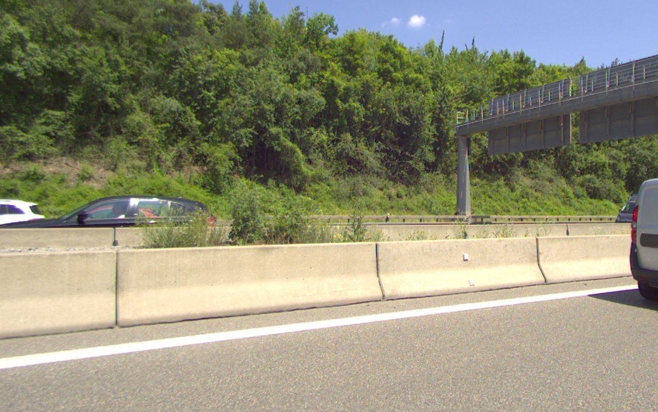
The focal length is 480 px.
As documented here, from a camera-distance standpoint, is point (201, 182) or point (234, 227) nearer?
point (234, 227)

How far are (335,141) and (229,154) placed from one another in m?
8.92

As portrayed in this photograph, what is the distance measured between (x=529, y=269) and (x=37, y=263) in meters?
7.51

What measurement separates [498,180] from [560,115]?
1682 centimetres

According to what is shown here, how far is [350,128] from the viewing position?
131 ft

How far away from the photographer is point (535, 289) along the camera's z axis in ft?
25.6

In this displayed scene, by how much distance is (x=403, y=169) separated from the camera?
1648 inches

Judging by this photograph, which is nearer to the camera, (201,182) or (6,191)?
(6,191)

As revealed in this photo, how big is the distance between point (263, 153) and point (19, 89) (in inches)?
671

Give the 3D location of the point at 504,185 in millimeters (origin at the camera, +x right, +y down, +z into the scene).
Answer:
(16827, -1925, 45042)

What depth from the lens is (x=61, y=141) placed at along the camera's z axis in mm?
33470

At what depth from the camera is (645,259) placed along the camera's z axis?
6436 mm

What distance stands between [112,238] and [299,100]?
3137 cm

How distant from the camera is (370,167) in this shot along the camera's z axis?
138ft

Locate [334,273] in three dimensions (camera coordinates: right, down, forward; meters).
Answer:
(0.09, 0.93, 6.98)

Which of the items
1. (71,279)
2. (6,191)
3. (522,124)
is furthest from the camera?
(522,124)

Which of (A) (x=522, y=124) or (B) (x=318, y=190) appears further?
(B) (x=318, y=190)

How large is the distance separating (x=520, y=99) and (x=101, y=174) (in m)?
27.9

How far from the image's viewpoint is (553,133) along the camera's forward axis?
96.7 ft

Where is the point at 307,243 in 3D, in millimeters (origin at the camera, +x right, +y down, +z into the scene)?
(-290, 498, 6852)

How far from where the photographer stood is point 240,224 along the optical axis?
7758 millimetres

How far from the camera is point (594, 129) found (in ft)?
88.4

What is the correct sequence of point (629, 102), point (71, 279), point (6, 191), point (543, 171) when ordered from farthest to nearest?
point (543, 171)
point (6, 191)
point (629, 102)
point (71, 279)
